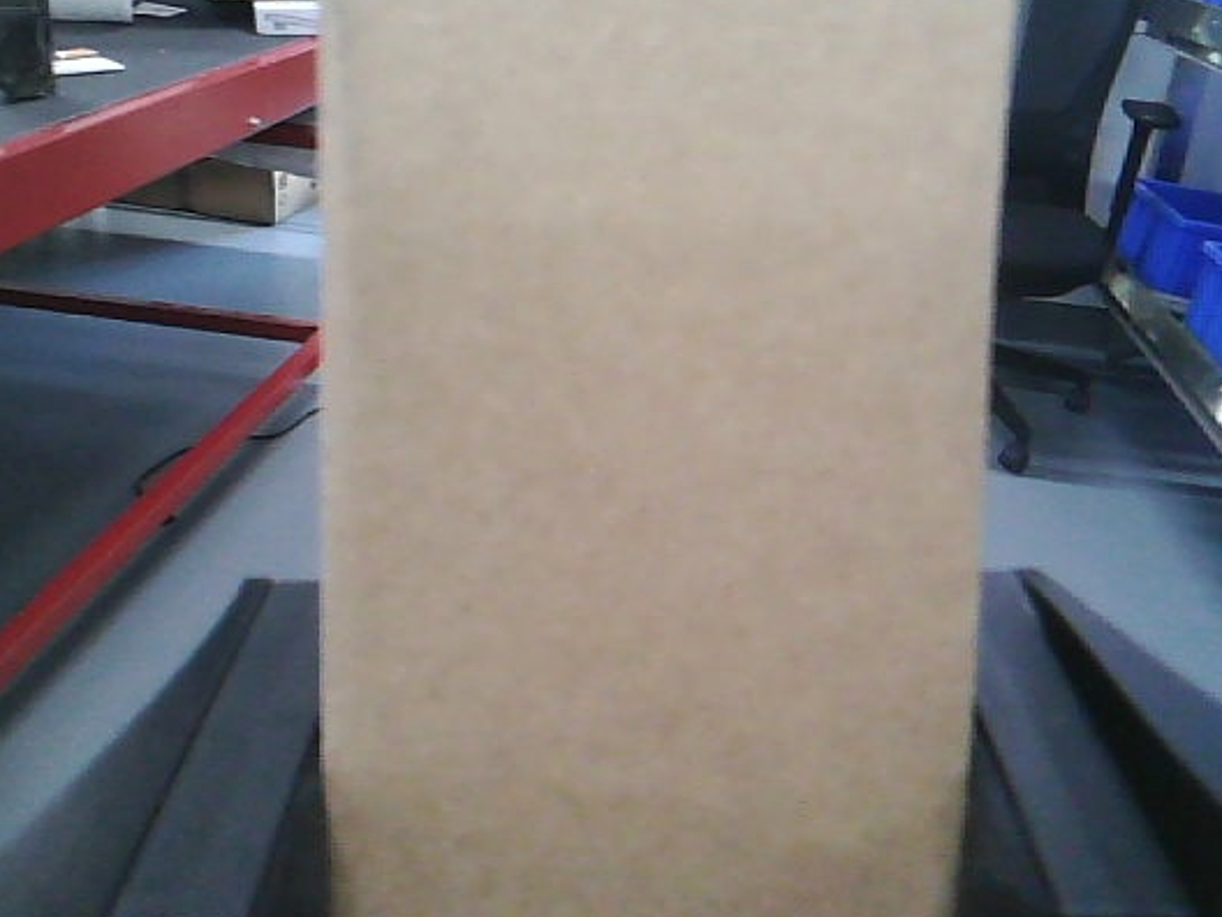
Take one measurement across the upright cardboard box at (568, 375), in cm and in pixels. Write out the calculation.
True span ≈ 4.6 cm
Edge pixels: (325, 375), (987, 375)
Span in pixels = 987 − 325 = 662 px
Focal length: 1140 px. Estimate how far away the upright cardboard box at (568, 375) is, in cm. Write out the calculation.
Distance = focal length × true span ÷ span in pixels = 1140 × 4.6 ÷ 662 = 7.9 cm
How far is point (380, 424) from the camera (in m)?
0.08
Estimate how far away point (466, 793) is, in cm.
8.1
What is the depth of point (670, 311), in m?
0.08
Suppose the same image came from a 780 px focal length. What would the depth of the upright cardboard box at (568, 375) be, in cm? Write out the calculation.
Distance = focal length × true span ÷ span in pixels = 780 × 4.6 ÷ 662 = 5.4 cm
